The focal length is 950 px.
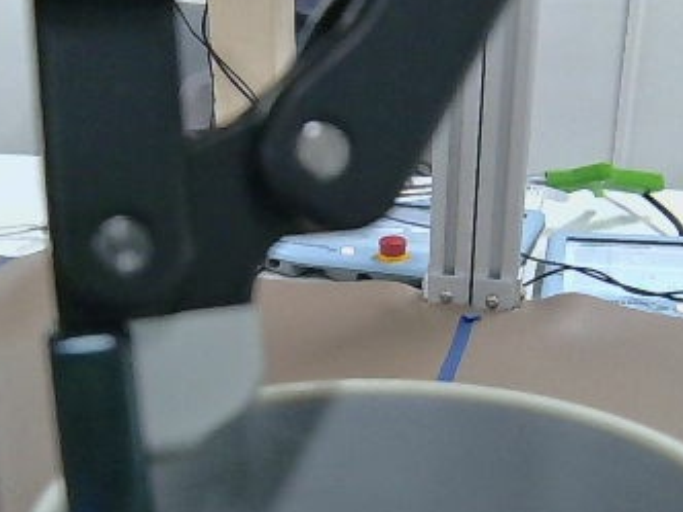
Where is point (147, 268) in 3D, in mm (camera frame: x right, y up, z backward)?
(-18, -1, -88)

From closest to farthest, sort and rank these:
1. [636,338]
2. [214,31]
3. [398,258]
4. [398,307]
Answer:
[636,338]
[398,307]
[398,258]
[214,31]

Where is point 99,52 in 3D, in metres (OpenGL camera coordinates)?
(-0.022, 0.018, -0.086)

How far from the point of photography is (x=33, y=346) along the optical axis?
63.7cm

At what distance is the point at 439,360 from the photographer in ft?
2.001

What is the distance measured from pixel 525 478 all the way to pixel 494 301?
544 millimetres

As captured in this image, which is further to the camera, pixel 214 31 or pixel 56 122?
pixel 214 31

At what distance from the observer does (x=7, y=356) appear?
2.032 ft

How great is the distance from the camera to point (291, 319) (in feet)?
2.203

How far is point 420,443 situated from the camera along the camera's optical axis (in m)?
0.138

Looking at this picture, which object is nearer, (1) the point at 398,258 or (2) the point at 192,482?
(2) the point at 192,482

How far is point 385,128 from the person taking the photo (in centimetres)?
9.4

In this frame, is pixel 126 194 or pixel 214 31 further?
pixel 214 31

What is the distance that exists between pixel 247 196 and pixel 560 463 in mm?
66

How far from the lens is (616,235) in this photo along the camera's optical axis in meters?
1.062

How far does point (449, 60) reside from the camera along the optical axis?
0.095m

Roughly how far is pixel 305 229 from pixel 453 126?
552 millimetres

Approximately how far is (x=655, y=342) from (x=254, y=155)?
0.586 meters

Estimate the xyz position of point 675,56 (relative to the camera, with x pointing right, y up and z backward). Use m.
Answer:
(0.821, 0.488, -2.425)

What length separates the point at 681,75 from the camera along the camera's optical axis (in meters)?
2.438

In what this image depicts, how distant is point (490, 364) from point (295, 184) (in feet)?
1.722

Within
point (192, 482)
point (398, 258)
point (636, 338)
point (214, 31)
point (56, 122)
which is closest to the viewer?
point (56, 122)
